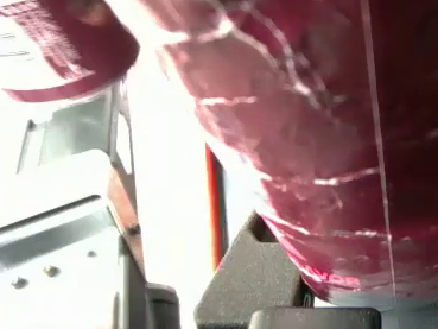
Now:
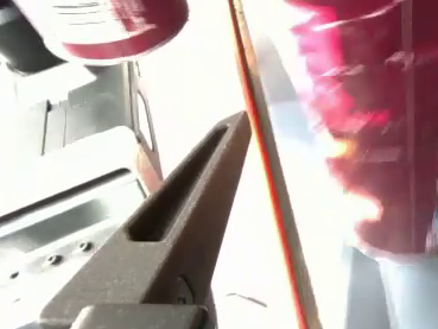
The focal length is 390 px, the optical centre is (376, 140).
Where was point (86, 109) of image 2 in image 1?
[66, 131]
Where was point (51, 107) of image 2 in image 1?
[34, 126]
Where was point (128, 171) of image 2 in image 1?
[99, 198]
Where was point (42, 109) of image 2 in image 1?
[24, 128]
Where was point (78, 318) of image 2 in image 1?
on the gripper
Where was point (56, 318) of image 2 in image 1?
on the gripper
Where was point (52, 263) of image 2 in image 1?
[16, 284]
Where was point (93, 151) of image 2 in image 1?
[67, 174]
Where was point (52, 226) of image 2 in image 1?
[20, 248]
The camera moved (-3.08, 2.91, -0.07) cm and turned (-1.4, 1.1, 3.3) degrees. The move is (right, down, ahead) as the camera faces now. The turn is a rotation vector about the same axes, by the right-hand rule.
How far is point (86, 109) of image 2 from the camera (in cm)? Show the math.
Match in image 1: (66, 131)
Lens distortion: small
Corrected for the turn = (66, 131) rotated by (1.4, -1.1, -3.3) degrees = (53, 140)
Parallax in x = 53 − 86 = -33 px
Pixels from centre = 53 − 376 = -323 px
Depth = (focal length × move right − pixels from centre × move ahead) / parallax = (390 × (-3.08) − (-323) × (-0.07)) / (-33) = (-1201.2 − 22.61) / (-33) = -1223.81 / (-33) = 37.1 cm
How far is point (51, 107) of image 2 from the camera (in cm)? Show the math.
Match in image 1: (34, 126)
Lens distortion: too large to triangulate
Depth ≈ 38.8 cm
